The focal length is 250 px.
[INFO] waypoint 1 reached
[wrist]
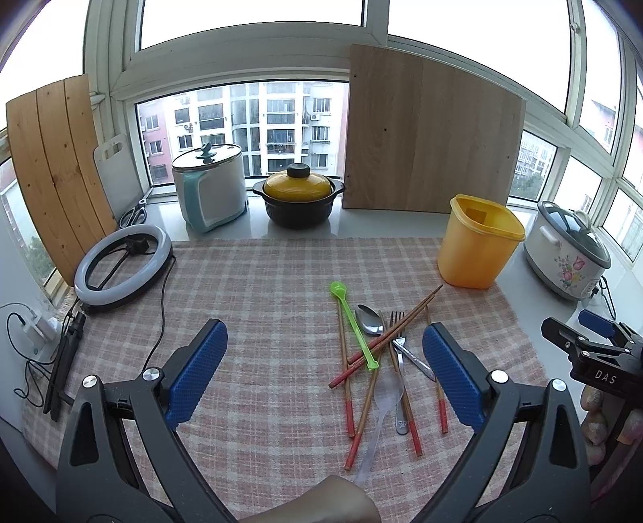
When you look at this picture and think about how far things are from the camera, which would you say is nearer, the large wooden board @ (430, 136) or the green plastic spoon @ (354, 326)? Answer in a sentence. In the comparison between the large wooden board @ (430, 136) and the green plastic spoon @ (354, 326), the closer to the camera is the green plastic spoon.
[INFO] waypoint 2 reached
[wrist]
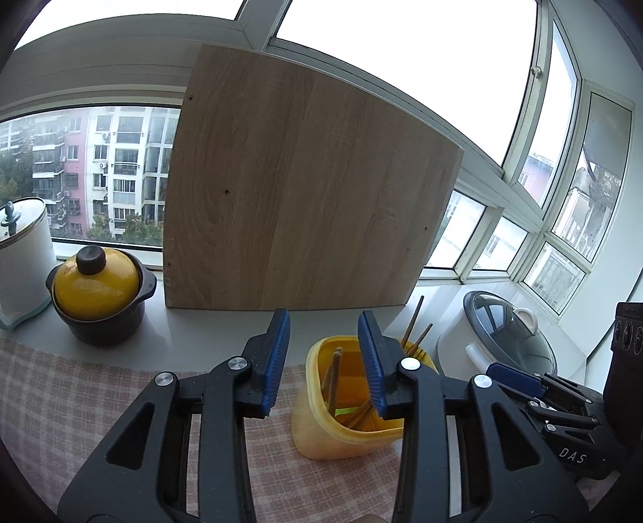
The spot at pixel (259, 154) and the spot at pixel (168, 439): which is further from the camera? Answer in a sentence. Comparing how far the spot at pixel (259, 154) and the spot at pixel (168, 439) are from the camera, the farther is the spot at pixel (259, 154).
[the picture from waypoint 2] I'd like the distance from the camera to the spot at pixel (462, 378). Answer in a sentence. Measured from the camera, the spot at pixel (462, 378) is 0.342 m away.
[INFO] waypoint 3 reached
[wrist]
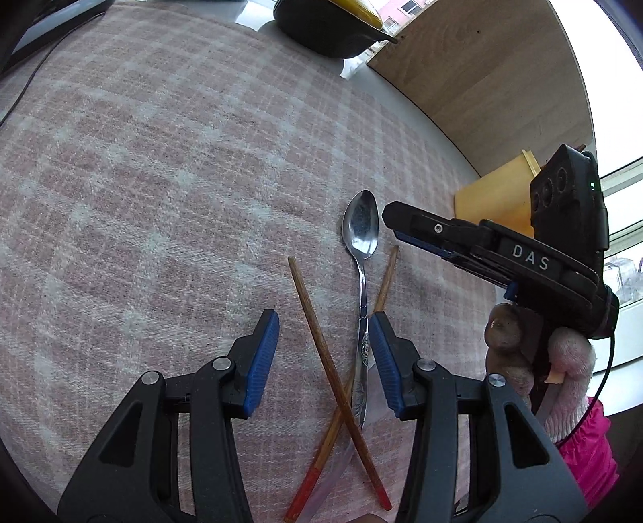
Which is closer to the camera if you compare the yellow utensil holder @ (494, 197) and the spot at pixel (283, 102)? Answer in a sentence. Of the yellow utensil holder @ (494, 197) and the spot at pixel (283, 102), the one in front from the camera's view is the spot at pixel (283, 102).
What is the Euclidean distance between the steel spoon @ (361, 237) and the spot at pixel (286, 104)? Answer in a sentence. The actual distance between the steel spoon @ (361, 237) and the spot at pixel (286, 104) is close to 0.126 m.
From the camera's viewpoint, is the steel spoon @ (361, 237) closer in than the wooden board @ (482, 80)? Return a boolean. true
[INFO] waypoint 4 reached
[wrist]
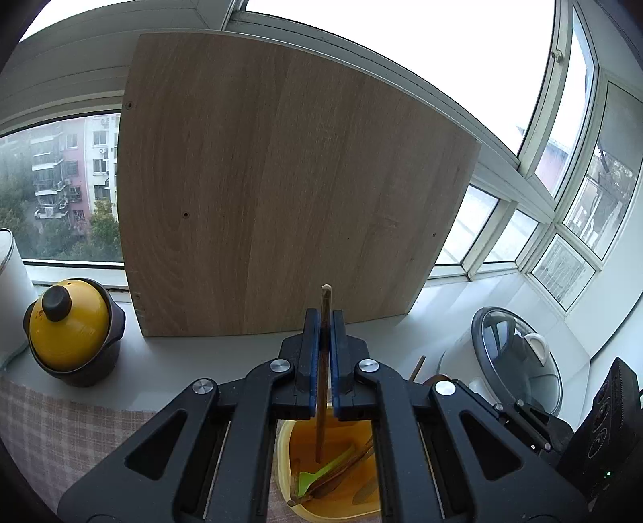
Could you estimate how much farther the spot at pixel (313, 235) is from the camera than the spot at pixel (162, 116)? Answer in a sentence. Seen from the camera, the spot at pixel (313, 235) lies further off than the spot at pixel (162, 116) by about 0.152 m.
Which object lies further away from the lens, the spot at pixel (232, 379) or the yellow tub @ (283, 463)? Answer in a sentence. Comparing the spot at pixel (232, 379) with the yellow tub @ (283, 463), the object at greater depth is the spot at pixel (232, 379).
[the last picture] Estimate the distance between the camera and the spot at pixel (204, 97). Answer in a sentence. The spot at pixel (204, 97) lies at roughly 0.191 m from the camera.
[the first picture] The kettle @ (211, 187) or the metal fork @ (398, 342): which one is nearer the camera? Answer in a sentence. The kettle @ (211, 187) and the metal fork @ (398, 342) differ in depth, and the closer of them is the metal fork.
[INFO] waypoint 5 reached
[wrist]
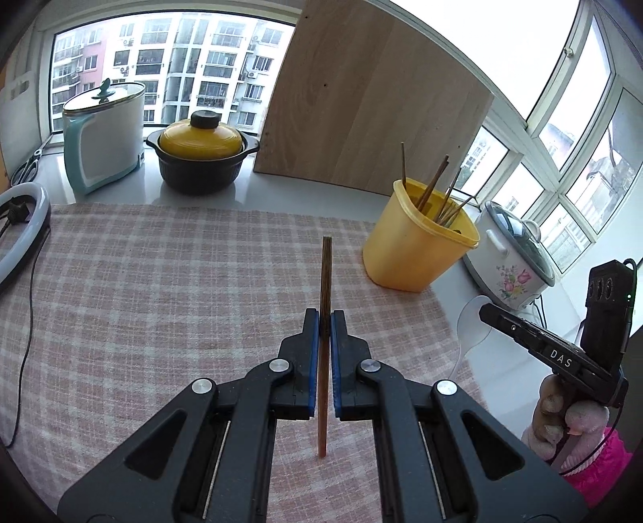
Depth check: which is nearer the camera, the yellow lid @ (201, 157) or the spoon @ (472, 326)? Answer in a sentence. Depth-wise, of the yellow lid @ (201, 157) and the spoon @ (472, 326), the nearer is the spoon.
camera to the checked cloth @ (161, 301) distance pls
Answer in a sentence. The estimated depth of the checked cloth @ (161, 301) from the camera is 0.233 m.
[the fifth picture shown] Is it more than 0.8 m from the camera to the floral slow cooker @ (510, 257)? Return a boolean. false
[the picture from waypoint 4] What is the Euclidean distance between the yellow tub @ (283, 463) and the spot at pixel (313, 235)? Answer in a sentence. The 3D distance between the yellow tub @ (283, 463) and the spot at pixel (313, 235) comes to 0.271 m.
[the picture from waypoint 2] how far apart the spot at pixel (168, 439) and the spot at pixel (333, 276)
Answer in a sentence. The spot at pixel (168, 439) and the spot at pixel (333, 276) sit about 0.430 m from each other.
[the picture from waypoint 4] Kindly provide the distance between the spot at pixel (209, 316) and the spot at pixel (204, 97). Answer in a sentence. Measured in 3D, the distance from the spot at pixel (209, 316) to the spot at pixel (204, 97) is 0.291 m.
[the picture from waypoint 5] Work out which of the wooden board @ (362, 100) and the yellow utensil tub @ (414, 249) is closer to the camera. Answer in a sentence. In the depth comparison of the wooden board @ (362, 100) and the yellow utensil tub @ (414, 249), the closer one is the yellow utensil tub.
